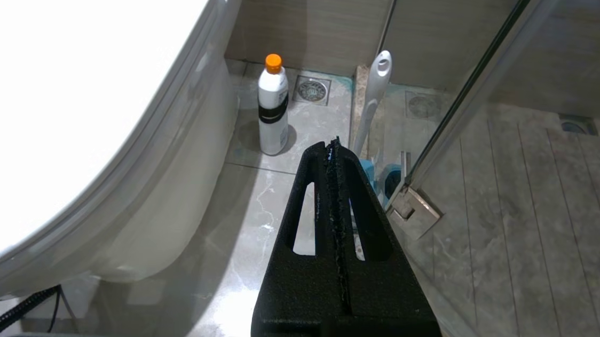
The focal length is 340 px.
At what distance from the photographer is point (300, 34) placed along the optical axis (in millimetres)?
897

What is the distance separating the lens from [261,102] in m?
0.698

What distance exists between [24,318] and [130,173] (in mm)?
508

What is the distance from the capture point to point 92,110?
35.5cm

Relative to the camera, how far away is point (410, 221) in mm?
471

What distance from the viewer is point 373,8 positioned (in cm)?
80.6

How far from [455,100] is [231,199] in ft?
1.826

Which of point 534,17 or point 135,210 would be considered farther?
point 135,210

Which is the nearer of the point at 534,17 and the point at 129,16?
the point at 534,17

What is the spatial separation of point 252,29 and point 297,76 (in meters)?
0.175

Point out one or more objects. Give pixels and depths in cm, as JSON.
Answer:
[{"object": "cleaner bottle", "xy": [273, 106], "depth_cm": 70.0}]

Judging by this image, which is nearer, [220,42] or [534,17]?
[534,17]

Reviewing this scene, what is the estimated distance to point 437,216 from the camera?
42.5 cm

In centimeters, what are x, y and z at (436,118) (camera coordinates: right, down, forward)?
(14.9, -5.5, 37.8)

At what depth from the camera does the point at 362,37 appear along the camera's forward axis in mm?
875

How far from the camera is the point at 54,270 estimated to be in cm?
35.2

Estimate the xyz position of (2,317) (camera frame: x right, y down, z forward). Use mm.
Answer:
(-551, 276, 620)

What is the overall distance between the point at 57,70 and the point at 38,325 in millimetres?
516
